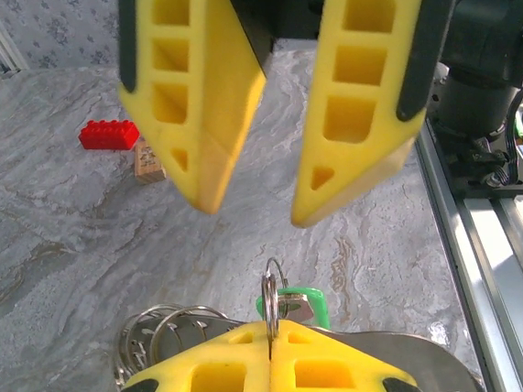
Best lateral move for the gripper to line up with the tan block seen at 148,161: left.
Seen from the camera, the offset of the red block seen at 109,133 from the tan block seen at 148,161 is 5.9cm left, 3.9cm up and 3.7cm forward.
